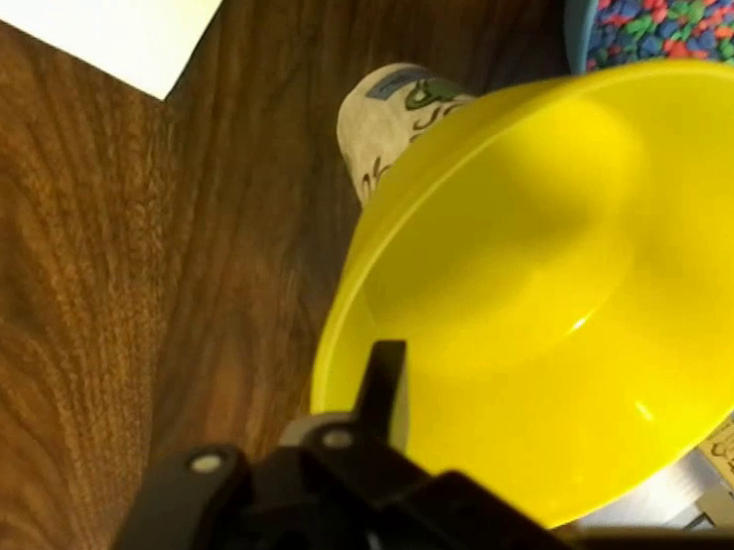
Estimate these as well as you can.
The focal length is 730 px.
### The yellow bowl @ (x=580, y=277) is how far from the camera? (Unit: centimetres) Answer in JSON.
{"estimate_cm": 28.7}

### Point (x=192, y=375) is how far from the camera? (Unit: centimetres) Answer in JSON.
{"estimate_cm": 40.2}

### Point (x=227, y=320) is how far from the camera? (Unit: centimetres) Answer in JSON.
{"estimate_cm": 38.8}

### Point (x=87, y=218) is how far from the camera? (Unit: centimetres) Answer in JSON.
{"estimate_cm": 33.6}

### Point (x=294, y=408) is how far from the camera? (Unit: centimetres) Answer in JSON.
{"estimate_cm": 43.8}

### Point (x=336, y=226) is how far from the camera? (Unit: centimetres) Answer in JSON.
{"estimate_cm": 37.6}

